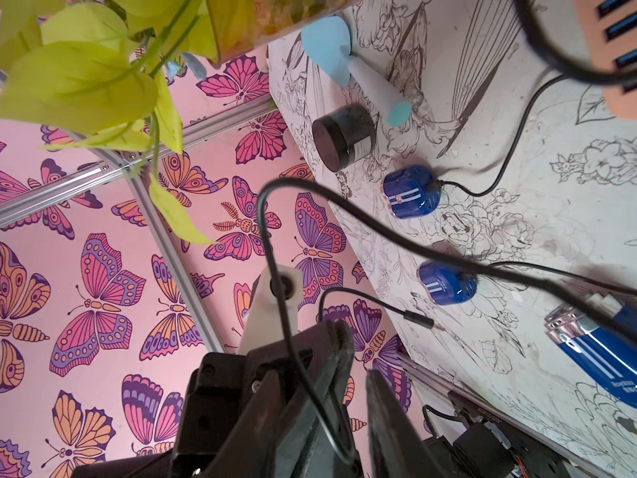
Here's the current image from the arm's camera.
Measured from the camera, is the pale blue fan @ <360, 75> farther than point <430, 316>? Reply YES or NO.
NO
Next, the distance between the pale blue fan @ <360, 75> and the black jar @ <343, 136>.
6.5 centimeters
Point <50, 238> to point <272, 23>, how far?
77.8 centimeters
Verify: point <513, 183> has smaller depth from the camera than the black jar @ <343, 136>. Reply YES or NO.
YES
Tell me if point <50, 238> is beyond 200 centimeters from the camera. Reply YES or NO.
NO
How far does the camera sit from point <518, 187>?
20.9 centimeters
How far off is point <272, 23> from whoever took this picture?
17.3 centimeters
